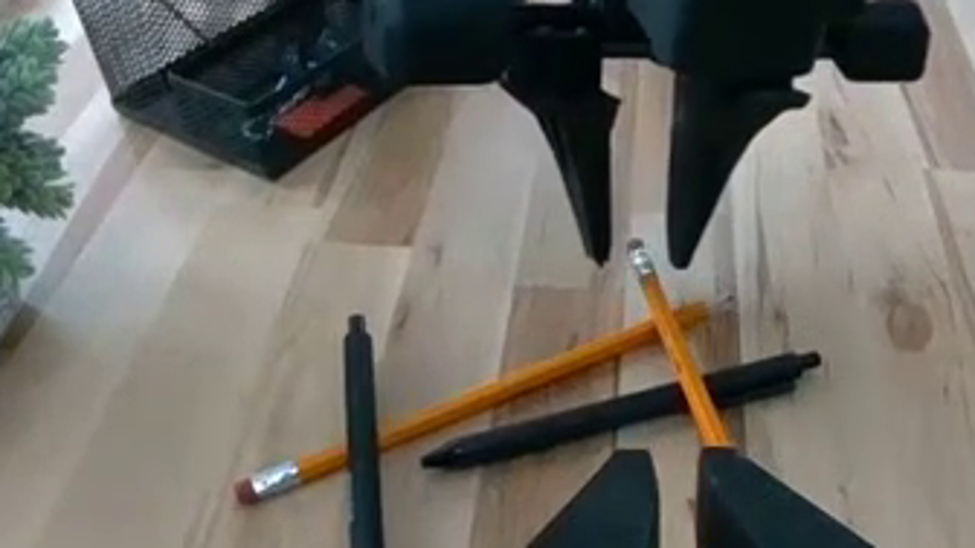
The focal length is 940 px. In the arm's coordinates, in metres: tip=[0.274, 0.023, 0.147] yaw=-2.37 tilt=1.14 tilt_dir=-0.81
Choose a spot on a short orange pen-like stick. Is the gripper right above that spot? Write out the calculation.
Short orange pen-like stick: at (282, 476)
Spot straight below the gripper: below the picture
Error right in the picture ≈ -0.113 m
Error up in the picture ≈ 0.117 m
Picture right, in the arm's axes = (cos(yaw), sin(yaw)) = (cos(-2.37), sin(-2.37)) = (-0.717, -0.697)
Picture up, in the arm's axes = (-sin(yaw), cos(yaw)) = (0.697, -0.717)
Move = error right · picture right + error up · picture up = -0.113 · (-0.717, -0.697) + 0.117 · (0.697, -0.717) = (0.163, -0.005) m
Target = tip + move = (0.274, 0.023) + (0.163, -0.005) = (0.437, 0.018) m
Distance to move = √(0.163² + (-0.005)²) = 0.163 m
Lined up (within 0.02 m)? 0.163 ≥ 0.02, so no
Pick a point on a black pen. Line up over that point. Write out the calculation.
Black pen: at (758, 381)
Spot straight below the gripper: below the picture
Error right in the picture ≈ 0.043 m
Error up in the picture ≈ 0.159 m
Picture right, in the arm's axes = (cos(yaw), sin(yaw)) = (cos(-2.37), sin(-2.37)) = (-0.717, -0.697)
Picture up, in the arm's axes = (-sin(yaw), cos(yaw)) = (0.697, -0.717)
Move = error right · picture right + error up · picture up = 0.043 · (-0.717, -0.697) + 0.159 · (0.697, -0.717) = (0.080, -0.144) m
Target = tip + move = (0.274, 0.023) + (0.080, -0.144) = (0.354, -0.121) m
Distance to move = √(0.080² + (-0.144)²) = 0.165 m
Lined up before moving (within 0.02 m)? 0.165 ≥ 0.02, so no
